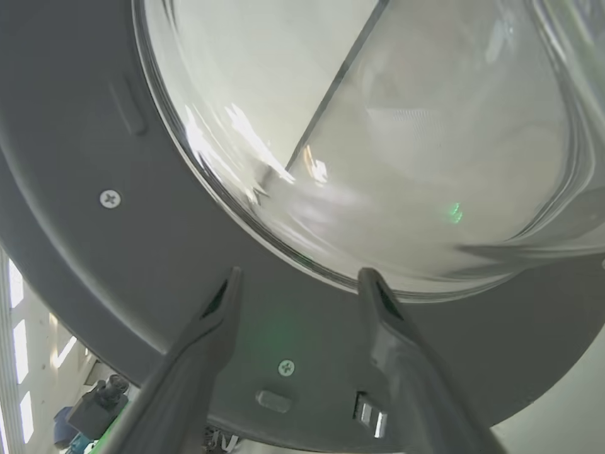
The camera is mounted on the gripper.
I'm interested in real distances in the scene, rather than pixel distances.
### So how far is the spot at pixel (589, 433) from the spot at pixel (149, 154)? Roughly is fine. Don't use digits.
Five hundred ninety-two millimetres.

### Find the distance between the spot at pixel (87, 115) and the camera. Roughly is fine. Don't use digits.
One hundred nineteen millimetres.

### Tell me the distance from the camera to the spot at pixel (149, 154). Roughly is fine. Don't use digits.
One hundred twenty-seven millimetres.

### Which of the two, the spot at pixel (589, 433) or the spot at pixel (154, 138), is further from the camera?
The spot at pixel (589, 433).

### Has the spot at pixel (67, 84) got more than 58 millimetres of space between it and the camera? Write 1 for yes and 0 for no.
1

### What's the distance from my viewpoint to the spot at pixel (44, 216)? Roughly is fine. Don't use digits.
One hundred seventeen millimetres.

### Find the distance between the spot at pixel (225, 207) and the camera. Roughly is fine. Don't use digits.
One hundred forty-two millimetres.

